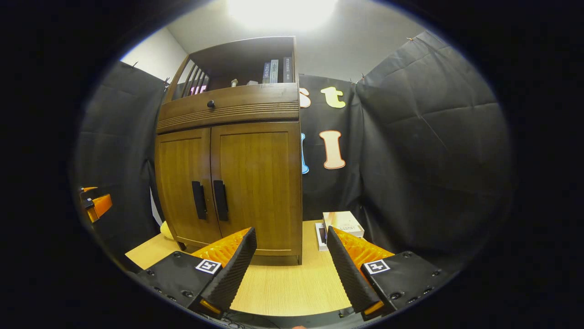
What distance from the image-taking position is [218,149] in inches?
15.71

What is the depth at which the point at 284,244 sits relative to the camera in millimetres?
443

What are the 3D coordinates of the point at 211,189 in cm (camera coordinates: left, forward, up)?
(25.6, 40.7, -7.8)

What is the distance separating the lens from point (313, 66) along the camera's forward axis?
109.8 centimetres

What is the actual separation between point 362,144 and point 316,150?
35.8 cm

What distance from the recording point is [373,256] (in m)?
0.077

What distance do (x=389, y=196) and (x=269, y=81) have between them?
912mm

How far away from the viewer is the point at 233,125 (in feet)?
1.293

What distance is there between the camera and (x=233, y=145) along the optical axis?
0.400 metres

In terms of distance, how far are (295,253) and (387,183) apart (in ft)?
2.160

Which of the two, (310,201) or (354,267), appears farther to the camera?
(310,201)

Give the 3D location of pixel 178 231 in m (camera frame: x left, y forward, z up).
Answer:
(0.480, 0.414, -0.304)

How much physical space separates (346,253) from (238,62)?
0.997 m

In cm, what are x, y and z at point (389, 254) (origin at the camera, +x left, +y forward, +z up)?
(-7.4, 7.4, -7.5)

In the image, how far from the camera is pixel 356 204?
1002 millimetres

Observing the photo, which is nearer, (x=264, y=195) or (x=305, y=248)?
(x=264, y=195)

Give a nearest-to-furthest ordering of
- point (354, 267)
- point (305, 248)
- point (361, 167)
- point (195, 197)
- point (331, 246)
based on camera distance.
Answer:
point (354, 267)
point (331, 246)
point (195, 197)
point (305, 248)
point (361, 167)

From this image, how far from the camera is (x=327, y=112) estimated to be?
1.010 meters

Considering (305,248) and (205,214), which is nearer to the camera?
(205,214)

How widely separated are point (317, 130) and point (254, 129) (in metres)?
0.689

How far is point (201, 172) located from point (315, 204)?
817 mm

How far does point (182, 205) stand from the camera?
40.6cm

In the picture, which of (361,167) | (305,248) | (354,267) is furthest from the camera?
(361,167)
